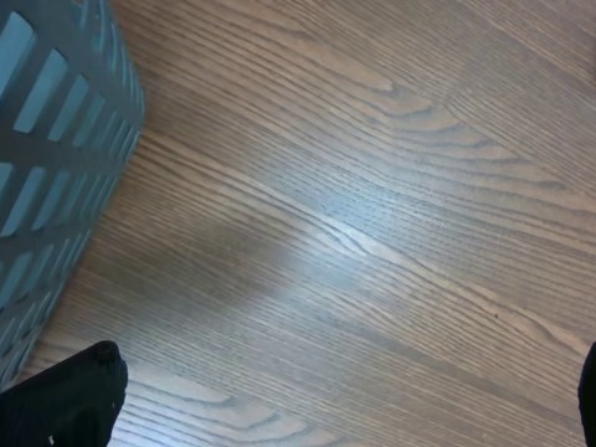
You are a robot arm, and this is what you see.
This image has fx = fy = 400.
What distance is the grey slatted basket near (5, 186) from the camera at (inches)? Looks like 5.5 in.
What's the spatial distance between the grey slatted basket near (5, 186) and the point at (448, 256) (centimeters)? Just about 30.4 cm.
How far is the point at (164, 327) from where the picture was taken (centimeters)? The camera is 31.5 cm from the point at (164, 327).
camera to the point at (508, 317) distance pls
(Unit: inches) Roughly 13.7 in.
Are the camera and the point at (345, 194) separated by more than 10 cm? yep
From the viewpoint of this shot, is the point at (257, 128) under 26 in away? yep
